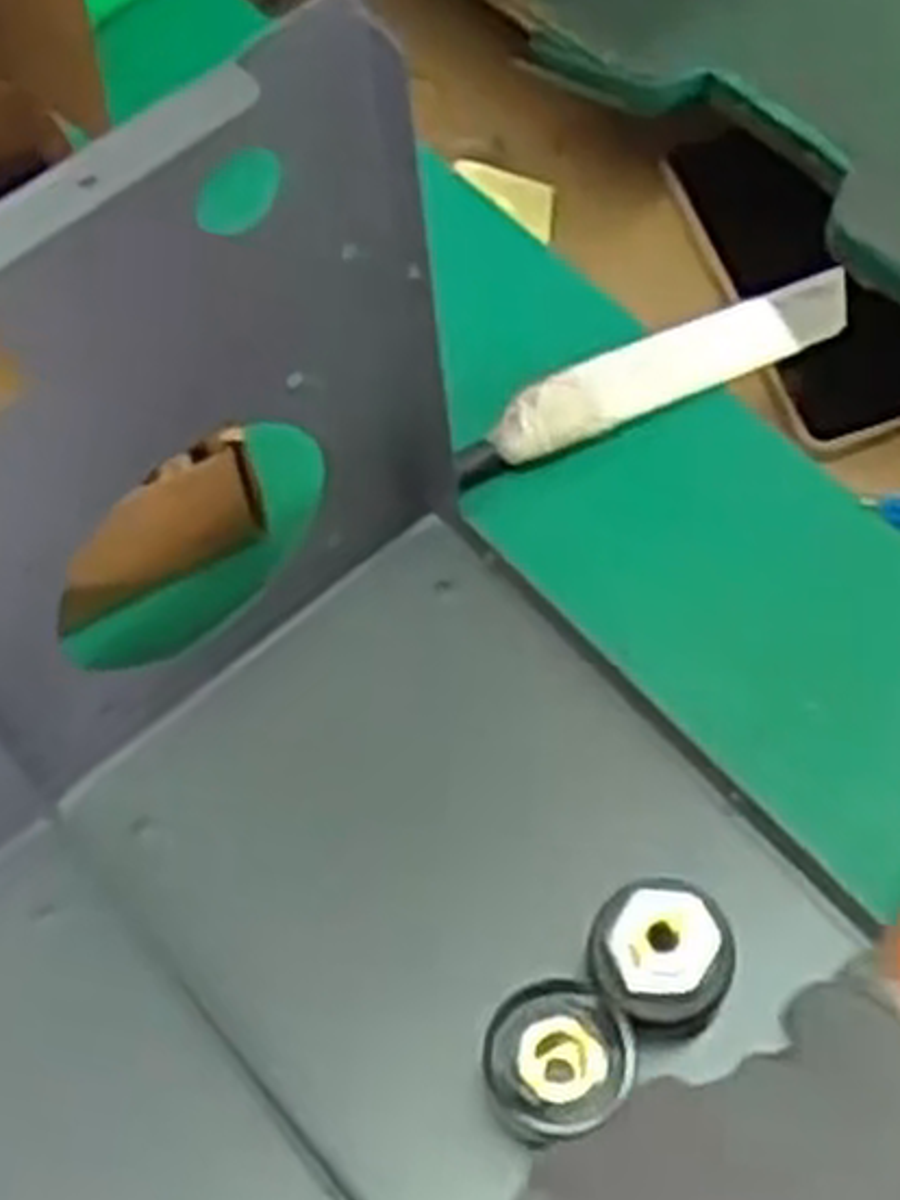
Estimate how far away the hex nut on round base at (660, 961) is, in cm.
45.0
